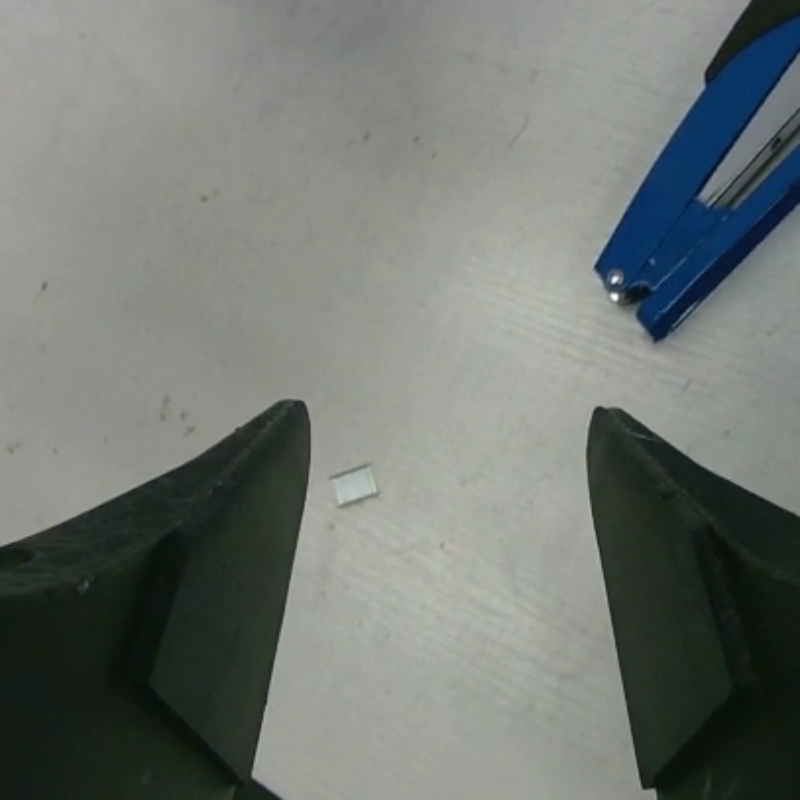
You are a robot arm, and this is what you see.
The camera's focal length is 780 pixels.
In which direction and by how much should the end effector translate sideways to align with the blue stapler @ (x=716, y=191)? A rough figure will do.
right: 4 inches
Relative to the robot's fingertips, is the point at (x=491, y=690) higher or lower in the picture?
lower
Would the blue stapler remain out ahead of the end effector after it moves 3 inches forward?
yes
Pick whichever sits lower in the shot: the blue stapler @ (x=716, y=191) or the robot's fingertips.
the robot's fingertips
